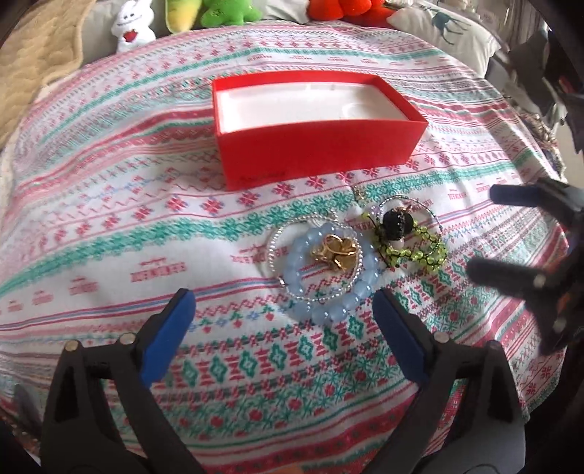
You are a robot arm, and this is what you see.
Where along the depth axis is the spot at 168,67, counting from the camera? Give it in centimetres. Approximately 26.2 centimetres.
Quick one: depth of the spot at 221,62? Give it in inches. Approximately 10.7 inches.
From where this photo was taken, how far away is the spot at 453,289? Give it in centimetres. Approximately 13.3 centimetres.
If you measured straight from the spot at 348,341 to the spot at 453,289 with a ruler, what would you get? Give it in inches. Approximately 3.7 inches.
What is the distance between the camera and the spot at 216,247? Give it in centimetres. Approximately 14.5 centimetres.
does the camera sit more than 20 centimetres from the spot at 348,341 No.
